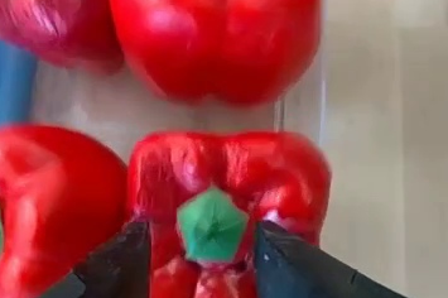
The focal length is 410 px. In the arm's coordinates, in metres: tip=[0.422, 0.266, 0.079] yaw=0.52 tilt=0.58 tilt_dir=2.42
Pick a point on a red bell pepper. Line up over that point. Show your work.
Red bell pepper: pixel (232, 224)
Going straight down, the gripper lands at: (206, 241)
Error right in the picture ≈ 0.007 m
Error up in the picture ≈ 0.004 m
Picture right, in the arm's axes = (cos(yaw), sin(yaw)) = (cos(0.52), sin(0.52)) = (0.868, 0.497)
Picture up, in the arm's axes = (-sin(yaw), cos(yaw)) = (-0.497, 0.868)
Move = error right × picture right + error up × picture up = 0.007 × (0.868, 0.497) + 0.004 × (-0.497, 0.868) = (0.004, 0.007) m
Goal = tip + move = (0.422, 0.266) + (0.004, 0.007) = (0.426, 0.273) m
Length of the move = √(0.004² + 0.007²) = 0.008 m
Lined up before the move (within 0.02 m)? 0.008 < 0.02, so yes
